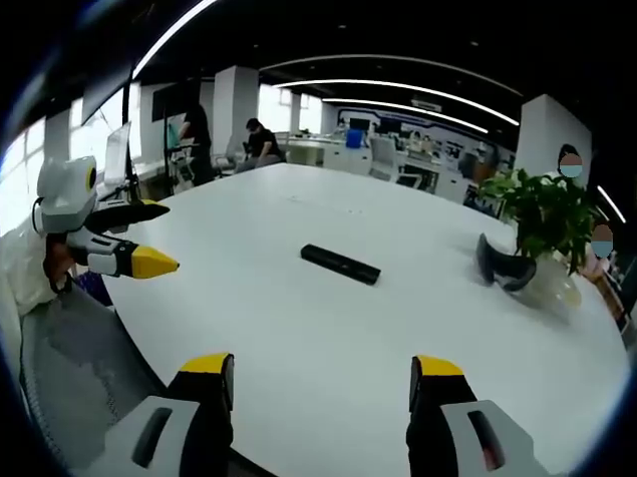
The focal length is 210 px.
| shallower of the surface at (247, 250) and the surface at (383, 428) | The surface at (383, 428) |
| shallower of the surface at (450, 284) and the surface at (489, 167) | The surface at (450, 284) |
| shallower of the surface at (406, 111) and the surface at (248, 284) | The surface at (248, 284) |
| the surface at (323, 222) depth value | 536mm |
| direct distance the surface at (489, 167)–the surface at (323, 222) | 3068mm |
